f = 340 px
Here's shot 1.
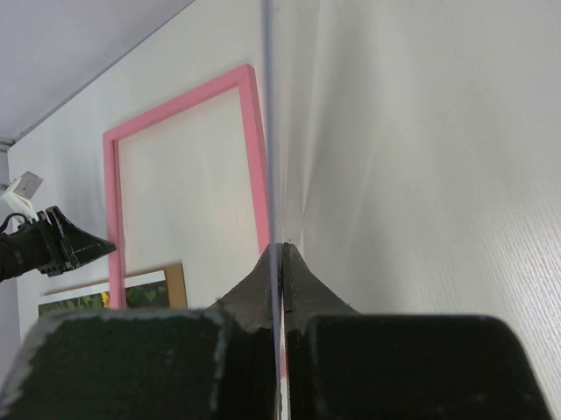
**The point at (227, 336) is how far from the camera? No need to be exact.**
4 cm

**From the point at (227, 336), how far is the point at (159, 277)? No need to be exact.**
58 cm

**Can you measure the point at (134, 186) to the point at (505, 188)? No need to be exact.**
57 cm

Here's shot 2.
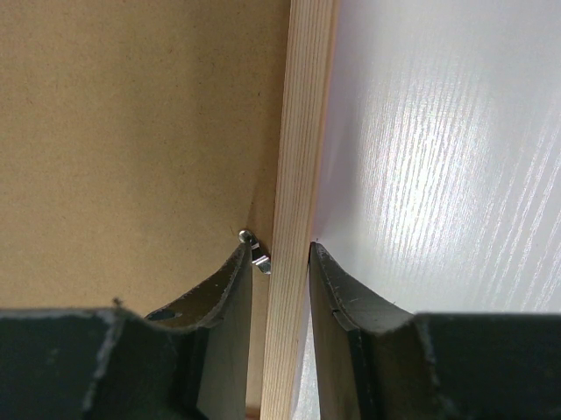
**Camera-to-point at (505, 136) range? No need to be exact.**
13 cm

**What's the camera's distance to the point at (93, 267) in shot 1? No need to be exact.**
66 cm

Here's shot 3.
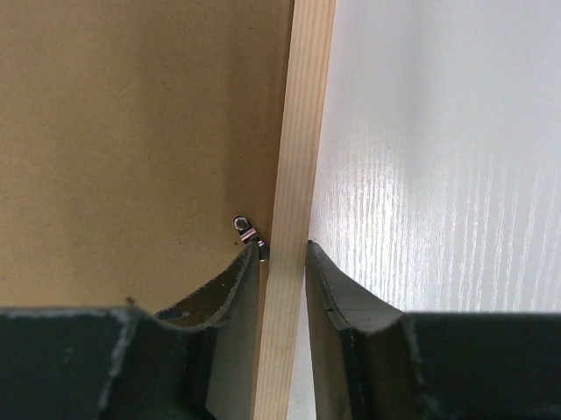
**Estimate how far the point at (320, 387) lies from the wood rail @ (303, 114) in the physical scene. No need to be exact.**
10 cm

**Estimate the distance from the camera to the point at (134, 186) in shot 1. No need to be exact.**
63 cm

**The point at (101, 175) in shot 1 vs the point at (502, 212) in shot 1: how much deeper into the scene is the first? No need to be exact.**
32 cm

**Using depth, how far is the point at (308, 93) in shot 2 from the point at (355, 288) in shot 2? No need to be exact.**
8 cm

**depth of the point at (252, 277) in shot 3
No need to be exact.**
12 cm

